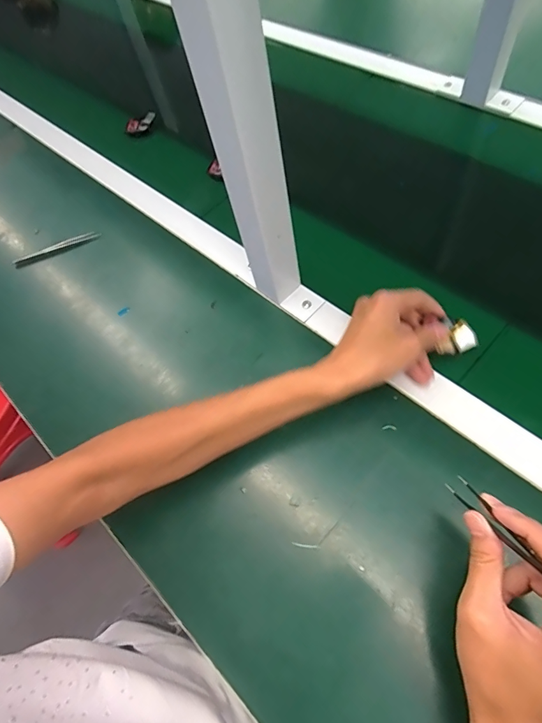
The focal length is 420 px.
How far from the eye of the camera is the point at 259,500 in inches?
15.98

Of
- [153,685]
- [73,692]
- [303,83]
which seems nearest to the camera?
[73,692]

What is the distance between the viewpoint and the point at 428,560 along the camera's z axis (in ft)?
1.19

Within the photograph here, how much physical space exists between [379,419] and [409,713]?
23.2 cm

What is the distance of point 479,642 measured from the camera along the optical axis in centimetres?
25.9

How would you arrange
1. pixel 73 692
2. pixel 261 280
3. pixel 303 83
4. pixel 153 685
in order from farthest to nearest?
pixel 303 83
pixel 261 280
pixel 153 685
pixel 73 692

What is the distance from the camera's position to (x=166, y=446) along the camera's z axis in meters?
0.35

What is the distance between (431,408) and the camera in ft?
1.38

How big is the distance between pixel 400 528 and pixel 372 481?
4.6cm

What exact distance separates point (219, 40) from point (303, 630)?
17.38 inches

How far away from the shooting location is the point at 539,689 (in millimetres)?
238

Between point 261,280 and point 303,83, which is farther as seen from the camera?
point 303,83

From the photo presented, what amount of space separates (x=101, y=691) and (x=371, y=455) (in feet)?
0.94

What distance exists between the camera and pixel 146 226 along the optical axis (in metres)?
0.61

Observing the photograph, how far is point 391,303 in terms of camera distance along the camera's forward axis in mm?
396

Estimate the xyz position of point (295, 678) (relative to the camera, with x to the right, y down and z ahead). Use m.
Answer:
(0.020, 0.257, 0.342)

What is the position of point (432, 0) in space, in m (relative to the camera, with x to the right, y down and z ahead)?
(0.329, -0.735, 0.856)

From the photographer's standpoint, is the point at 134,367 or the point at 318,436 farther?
the point at 134,367

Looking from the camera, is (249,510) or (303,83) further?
(303,83)

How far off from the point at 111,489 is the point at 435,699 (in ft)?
0.96

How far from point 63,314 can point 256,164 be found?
34.6 centimetres

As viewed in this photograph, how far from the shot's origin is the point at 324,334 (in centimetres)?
48.5

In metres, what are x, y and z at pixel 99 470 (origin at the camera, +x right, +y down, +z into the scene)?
(-0.136, 0.086, 0.333)
